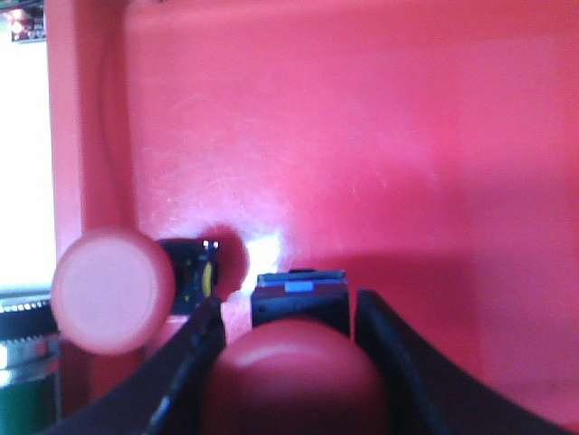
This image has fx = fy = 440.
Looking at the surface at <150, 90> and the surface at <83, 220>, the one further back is the surface at <150, 90>.
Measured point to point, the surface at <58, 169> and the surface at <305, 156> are 110 millimeters apart.
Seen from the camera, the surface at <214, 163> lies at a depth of 218 millimeters.
